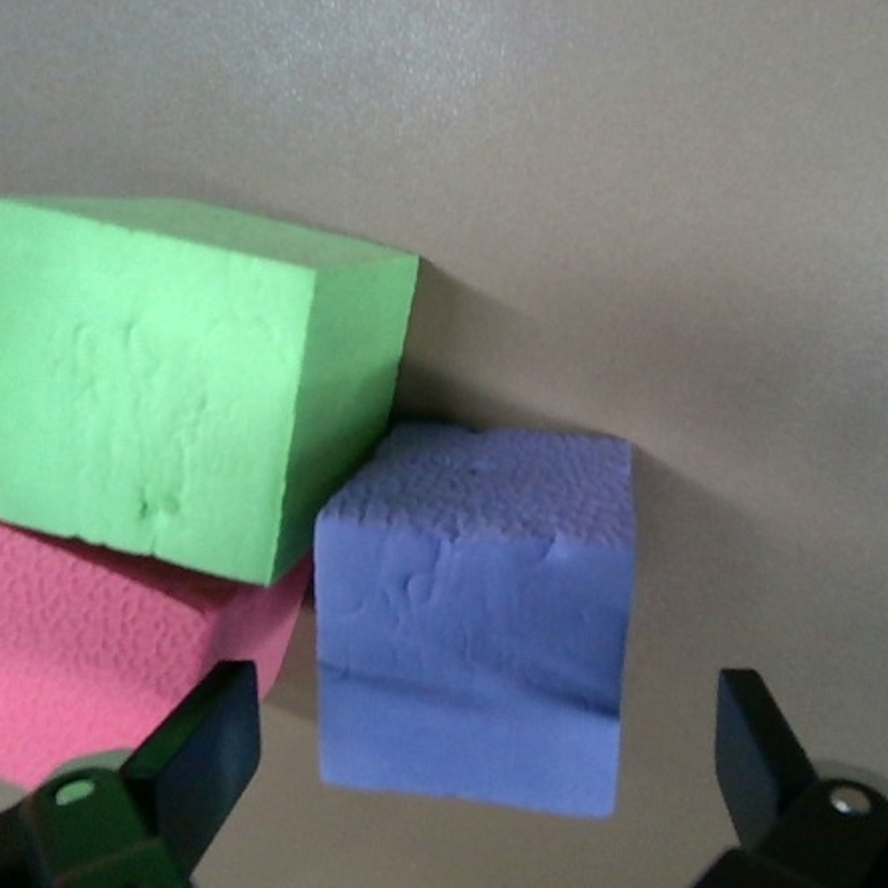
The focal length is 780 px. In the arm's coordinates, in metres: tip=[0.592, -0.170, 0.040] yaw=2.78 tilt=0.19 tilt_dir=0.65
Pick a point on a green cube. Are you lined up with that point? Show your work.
Green cube: at (190, 359)
Going straight down, the gripper lands at: (488, 708)
Error right in the picture ≈ -0.046 m
Error up in the picture ≈ 0.078 m
Picture right, in the arm's axes = (cos(yaw), sin(yaw)) = (cos(2.78), sin(2.78)) = (-0.935, 0.354)
Picture up, in the arm's axes = (-sin(yaw), cos(yaw)) = (-0.354, -0.935)
Move = error right × picture right + error up × picture up = -0.046 × (-0.935, 0.354) + 0.078 × (-0.354, -0.935) = (0.015, -0.089) m
New position = tip + move = (0.592, -0.170) + (0.015, -0.089) = (0.607, -0.259) m
Distance to move = √(0.015² + (-0.089)²) = 0.090 m
Lined up (within 0.02 m)? 0.090 ≥ 0.02, so no
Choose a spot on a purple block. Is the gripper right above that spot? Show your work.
Purple block: at (476, 554)
Going straight down, the gripper lands at: (488, 708)
Error right in the picture ≈ 0.002 m
Error up in the picture ≈ 0.041 m
Picture right, in the arm's axes = (cos(yaw), sin(yaw)) = (cos(2.78), sin(2.78)) = (-0.935, 0.354)
Picture up, in the arm's axes = (-sin(yaw), cos(yaw)) = (-0.354, -0.935)
Move = error right × picture right + error up × picture up = 0.002 × (-0.935, 0.354) + 0.041 × (-0.354, -0.935) = (-0.016, -0.038) m
New position = tip + move = (0.592, -0.170) + (-0.016, -0.038) = (0.576, -0.208) m
Distance to move = √((-0.016)² + (-0.038)²) = 0.041 m
Lined up (within 0.02 m)? 0.041 ≥ 0.02, so no
